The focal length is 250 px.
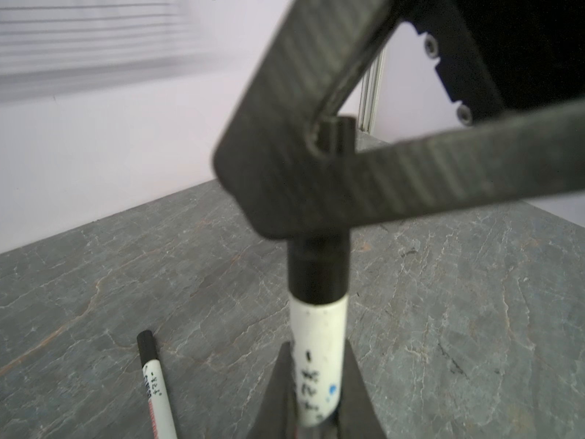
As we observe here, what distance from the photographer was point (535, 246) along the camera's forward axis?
332mm

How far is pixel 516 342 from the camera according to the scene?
0.24 meters

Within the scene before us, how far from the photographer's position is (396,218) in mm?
34

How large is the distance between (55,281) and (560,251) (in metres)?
0.68

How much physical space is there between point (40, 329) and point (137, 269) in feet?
0.32

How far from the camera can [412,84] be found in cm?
56.1

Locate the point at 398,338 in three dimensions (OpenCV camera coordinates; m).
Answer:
(0.111, 0.115, 0.251)

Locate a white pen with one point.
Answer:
(319, 342)

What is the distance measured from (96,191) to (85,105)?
0.12 metres

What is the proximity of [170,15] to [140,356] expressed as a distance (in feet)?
1.42

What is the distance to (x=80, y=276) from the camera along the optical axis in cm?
33.6

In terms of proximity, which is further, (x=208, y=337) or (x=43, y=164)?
(x=43, y=164)

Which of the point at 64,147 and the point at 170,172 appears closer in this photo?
the point at 64,147

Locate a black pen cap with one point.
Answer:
(317,273)

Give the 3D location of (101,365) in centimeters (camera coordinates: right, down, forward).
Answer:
(-18.2, 13.0, 25.4)

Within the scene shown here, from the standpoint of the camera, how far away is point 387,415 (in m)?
0.21

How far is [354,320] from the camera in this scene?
0.882ft

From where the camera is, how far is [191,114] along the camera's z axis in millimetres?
450

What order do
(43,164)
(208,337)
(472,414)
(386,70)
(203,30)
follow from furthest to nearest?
(386,70)
(203,30)
(43,164)
(208,337)
(472,414)
